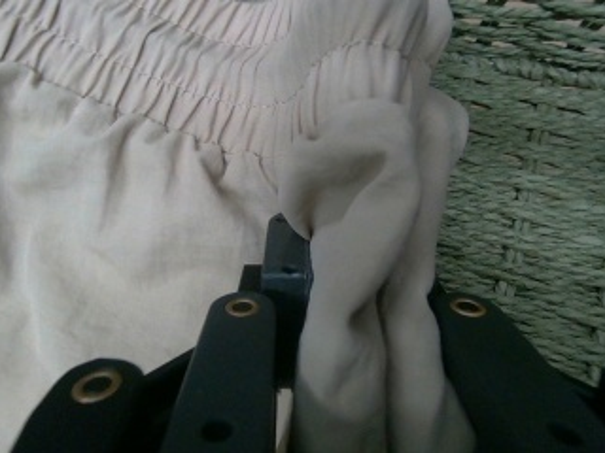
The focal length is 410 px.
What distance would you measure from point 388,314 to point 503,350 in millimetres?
18

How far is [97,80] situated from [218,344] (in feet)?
0.51

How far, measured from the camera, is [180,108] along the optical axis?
6.71 inches

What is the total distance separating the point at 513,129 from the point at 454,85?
26 millimetres

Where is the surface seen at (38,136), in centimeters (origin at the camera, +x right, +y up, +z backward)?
(-11.1, 3.8, -16.8)

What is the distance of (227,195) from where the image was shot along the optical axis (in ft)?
0.49

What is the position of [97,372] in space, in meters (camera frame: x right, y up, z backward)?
(-0.031, -0.022, -0.061)

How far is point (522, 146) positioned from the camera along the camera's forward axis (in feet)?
0.45

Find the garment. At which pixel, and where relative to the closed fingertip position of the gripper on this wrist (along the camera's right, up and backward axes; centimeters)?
(354, 312), offset (0.3, -0.5, 4.5)

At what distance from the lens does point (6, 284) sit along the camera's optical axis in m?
0.15

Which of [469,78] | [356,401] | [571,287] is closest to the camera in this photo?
[356,401]

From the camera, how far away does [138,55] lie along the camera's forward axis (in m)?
0.17

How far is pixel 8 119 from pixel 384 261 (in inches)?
7.20

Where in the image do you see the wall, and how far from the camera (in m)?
(573, 189), 0.130 m

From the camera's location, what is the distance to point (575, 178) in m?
0.13

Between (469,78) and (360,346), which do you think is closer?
(360,346)

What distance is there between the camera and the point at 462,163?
14.0 cm

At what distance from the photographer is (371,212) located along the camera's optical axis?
6.9cm

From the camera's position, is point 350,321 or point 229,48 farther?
point 229,48
